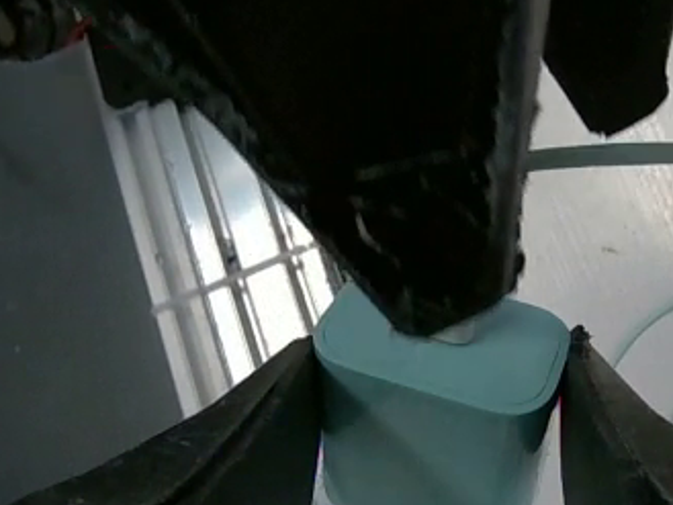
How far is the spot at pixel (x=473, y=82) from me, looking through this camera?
6.2 cm.
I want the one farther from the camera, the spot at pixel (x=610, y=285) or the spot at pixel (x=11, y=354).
The spot at pixel (x=11, y=354).
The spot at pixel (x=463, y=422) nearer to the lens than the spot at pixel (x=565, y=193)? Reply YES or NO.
YES.
